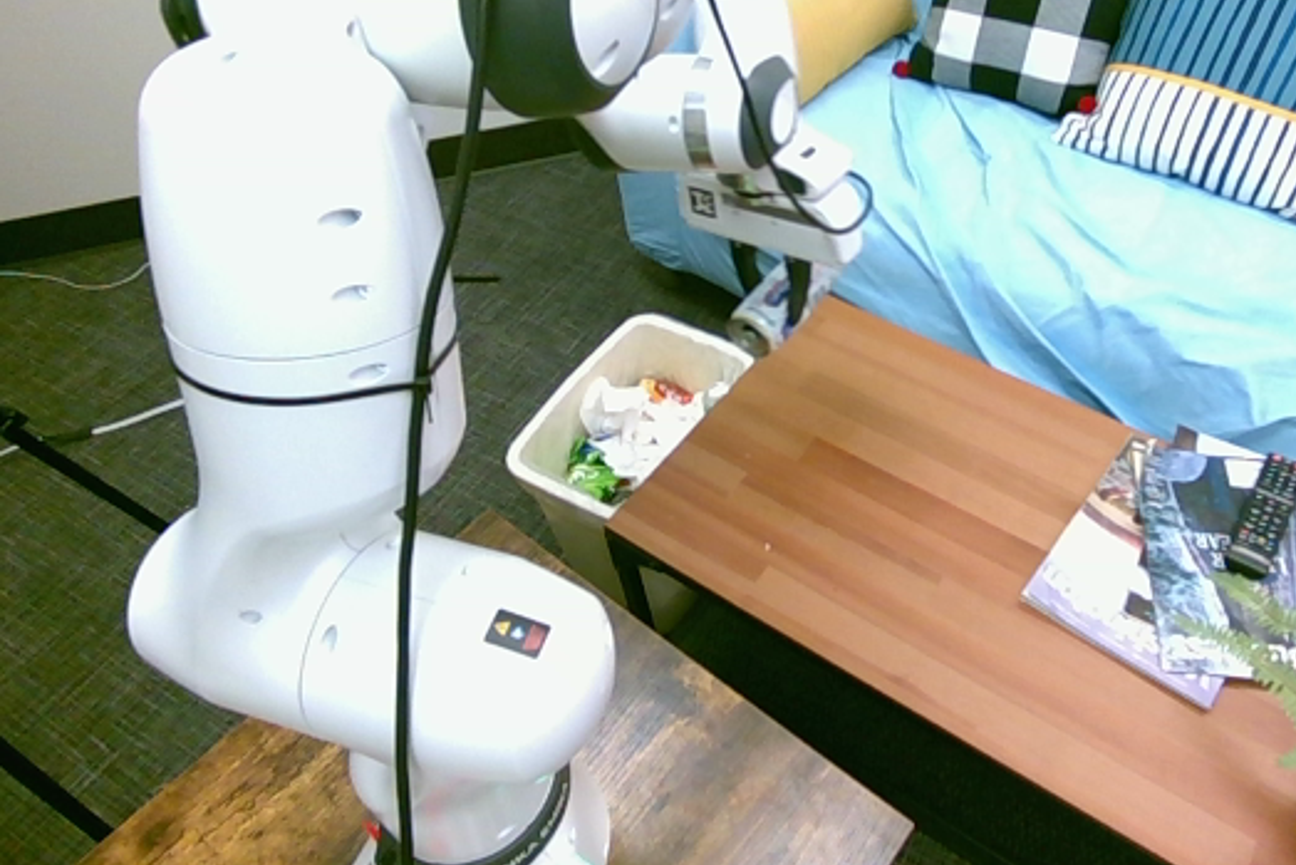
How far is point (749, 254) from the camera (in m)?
1.017
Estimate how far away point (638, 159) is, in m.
0.816
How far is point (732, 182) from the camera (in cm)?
92.1
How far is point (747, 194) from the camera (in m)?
0.938
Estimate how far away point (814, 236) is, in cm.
93.5
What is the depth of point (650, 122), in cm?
79.2
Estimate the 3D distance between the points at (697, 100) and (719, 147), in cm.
4.0
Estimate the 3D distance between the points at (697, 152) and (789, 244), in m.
0.187
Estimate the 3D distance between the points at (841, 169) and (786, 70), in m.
0.122
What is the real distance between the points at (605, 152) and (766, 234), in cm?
21.0
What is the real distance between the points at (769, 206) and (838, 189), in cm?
7.5
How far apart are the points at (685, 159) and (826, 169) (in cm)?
14.7
